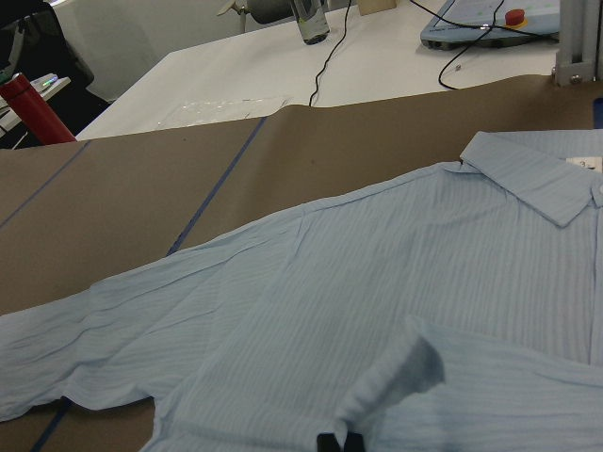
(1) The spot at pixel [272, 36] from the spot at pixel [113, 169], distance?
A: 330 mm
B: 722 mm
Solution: B
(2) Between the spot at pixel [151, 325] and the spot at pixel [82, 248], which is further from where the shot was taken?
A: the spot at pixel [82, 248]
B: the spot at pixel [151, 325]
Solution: A
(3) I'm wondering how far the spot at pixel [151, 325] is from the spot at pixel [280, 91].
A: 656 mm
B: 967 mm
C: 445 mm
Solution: A
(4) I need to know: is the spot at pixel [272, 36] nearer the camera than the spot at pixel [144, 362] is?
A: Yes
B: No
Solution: B
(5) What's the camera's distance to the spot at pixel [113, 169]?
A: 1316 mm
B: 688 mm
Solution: B
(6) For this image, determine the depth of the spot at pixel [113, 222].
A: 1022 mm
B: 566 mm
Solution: B
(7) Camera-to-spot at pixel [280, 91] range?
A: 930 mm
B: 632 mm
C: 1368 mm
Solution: A
